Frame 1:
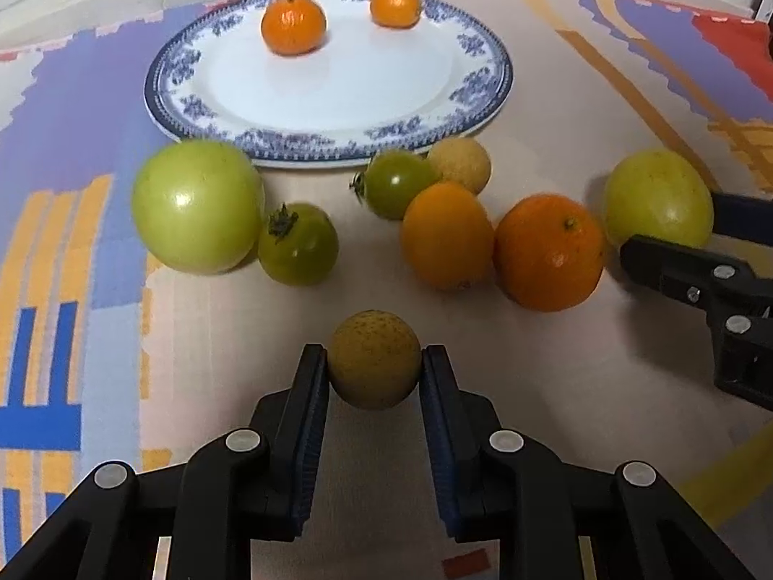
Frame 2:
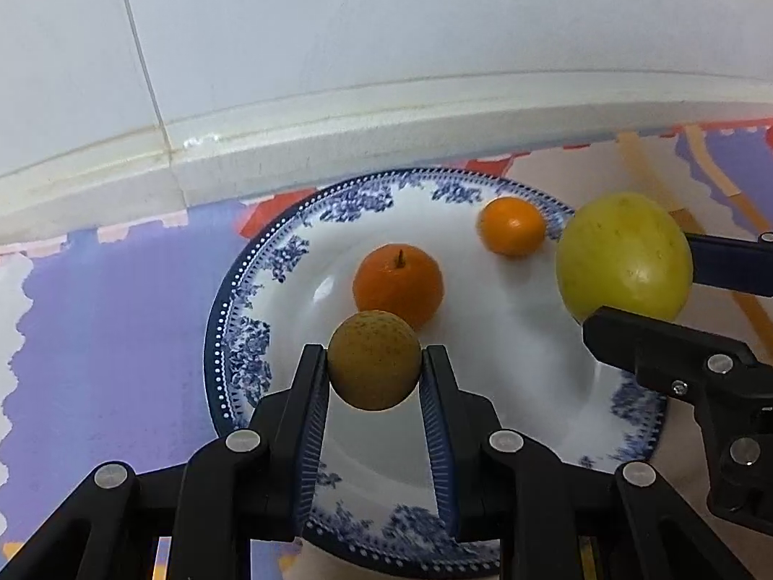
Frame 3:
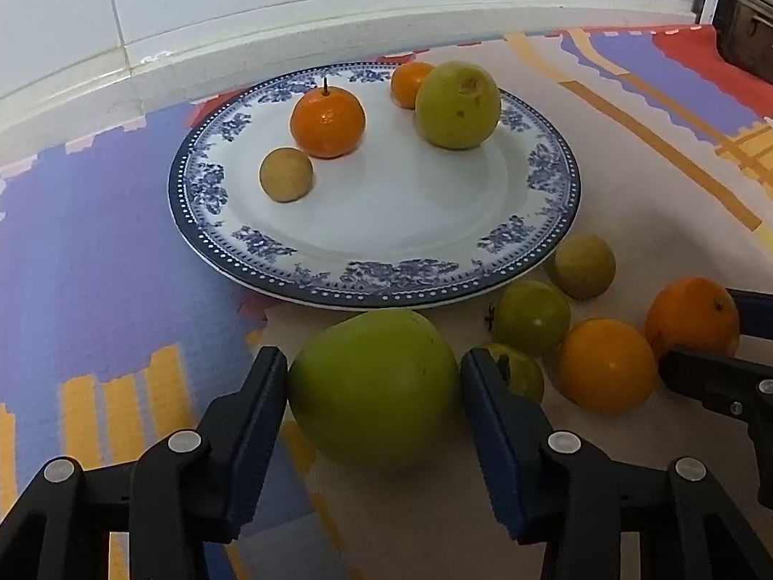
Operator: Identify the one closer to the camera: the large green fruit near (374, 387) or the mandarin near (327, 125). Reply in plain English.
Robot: Pretty sure it's the large green fruit.
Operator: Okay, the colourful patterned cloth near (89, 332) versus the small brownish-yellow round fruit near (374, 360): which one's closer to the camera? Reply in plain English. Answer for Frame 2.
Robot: I'd say the small brownish-yellow round fruit.
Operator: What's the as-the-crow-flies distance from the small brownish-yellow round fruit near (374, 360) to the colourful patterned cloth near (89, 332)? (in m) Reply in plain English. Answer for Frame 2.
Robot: Estimated: 0.19 m.
